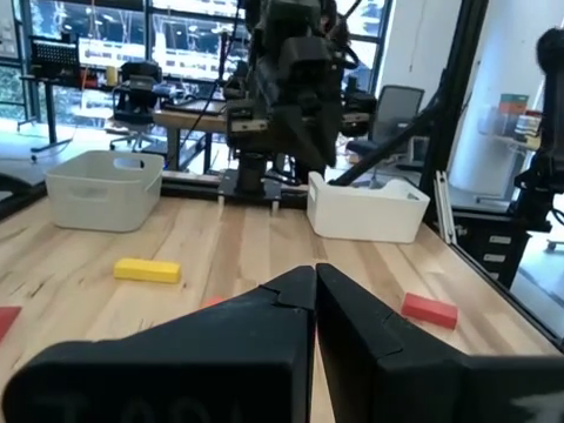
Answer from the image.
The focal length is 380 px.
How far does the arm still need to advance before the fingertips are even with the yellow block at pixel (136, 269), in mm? 304
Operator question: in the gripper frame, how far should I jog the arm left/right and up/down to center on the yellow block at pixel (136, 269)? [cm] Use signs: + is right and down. -17.8, 15.9
